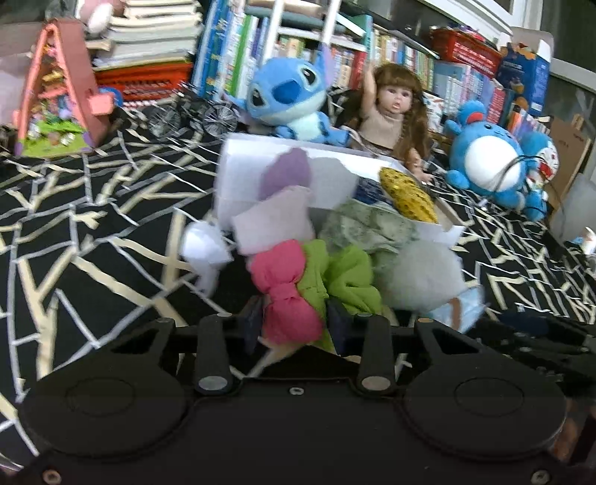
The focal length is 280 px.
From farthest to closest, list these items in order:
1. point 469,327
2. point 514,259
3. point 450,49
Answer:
point 450,49 > point 514,259 > point 469,327

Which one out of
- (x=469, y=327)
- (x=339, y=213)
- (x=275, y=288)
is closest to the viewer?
(x=275, y=288)

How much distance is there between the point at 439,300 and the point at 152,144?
46.6cm

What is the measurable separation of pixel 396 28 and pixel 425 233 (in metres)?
0.560

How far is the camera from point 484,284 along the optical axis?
275mm

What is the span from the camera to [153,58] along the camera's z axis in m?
0.382

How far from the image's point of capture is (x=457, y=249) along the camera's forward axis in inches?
12.70

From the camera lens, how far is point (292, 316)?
0.454 feet

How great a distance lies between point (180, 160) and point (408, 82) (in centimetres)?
43.3

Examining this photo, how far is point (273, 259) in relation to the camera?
0.156 meters

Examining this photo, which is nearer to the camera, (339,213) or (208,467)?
(208,467)

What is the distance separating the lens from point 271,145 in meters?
0.430

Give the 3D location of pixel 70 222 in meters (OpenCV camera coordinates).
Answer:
(-0.227, -0.013, 0.212)

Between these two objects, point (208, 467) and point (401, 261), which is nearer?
point (208, 467)

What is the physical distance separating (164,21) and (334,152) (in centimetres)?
41.2

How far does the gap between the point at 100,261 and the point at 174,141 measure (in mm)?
317

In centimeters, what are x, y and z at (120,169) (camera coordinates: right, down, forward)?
(-23.8, -8.9, 31.5)

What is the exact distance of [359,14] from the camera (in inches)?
19.53

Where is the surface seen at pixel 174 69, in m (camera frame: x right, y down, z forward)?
(-0.228, -0.309, 0.416)

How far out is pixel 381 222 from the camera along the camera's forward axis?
23.2cm

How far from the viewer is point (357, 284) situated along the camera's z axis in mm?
166

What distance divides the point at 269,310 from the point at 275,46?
54.7 cm

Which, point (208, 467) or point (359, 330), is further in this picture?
point (359, 330)
